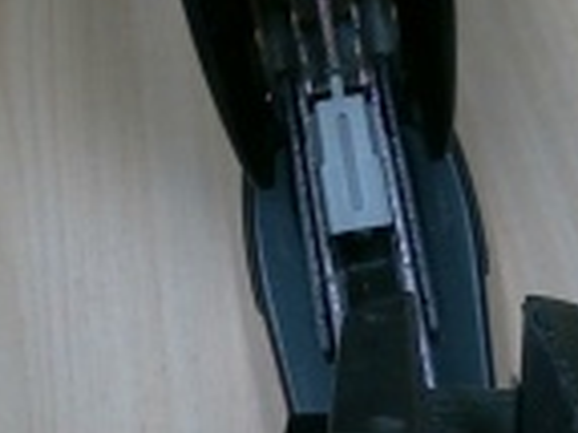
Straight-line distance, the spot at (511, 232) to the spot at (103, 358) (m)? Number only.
0.100

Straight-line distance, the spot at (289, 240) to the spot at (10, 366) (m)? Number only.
0.074

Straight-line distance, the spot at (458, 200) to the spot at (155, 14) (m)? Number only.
0.104

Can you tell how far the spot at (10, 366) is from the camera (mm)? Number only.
212

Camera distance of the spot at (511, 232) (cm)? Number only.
20.5

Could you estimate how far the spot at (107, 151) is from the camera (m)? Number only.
0.233

